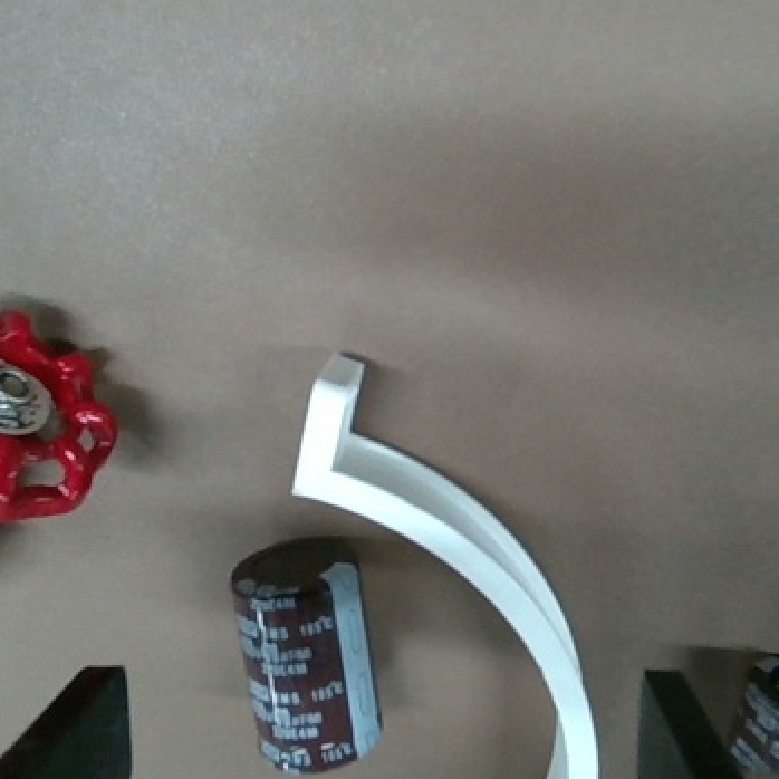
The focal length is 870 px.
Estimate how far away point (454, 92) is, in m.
0.185
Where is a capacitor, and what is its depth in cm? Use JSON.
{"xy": [300, 590], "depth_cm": 18.7}
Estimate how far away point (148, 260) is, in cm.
19.6
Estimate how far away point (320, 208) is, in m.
0.192
